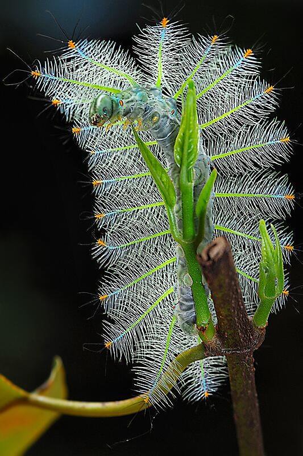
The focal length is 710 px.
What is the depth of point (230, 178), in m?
0.131
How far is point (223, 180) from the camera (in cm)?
13.1
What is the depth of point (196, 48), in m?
0.126
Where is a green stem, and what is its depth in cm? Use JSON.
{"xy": [123, 404], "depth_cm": 10.1}
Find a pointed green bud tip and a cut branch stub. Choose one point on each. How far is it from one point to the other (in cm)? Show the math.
Pointed green bud tip: pixel (268, 275), depth ≈ 10.4 cm
Cut branch stub: pixel (228, 298), depth ≈ 10.2 cm
Offset in the image plane ≈ 0.7 cm
Depth offset = 10.4 − 10.2 = 0.2 cm
Distance = √(offset in the image plane² + depth offset²) = √(0.7² + 0.2²) = 0.7 cm
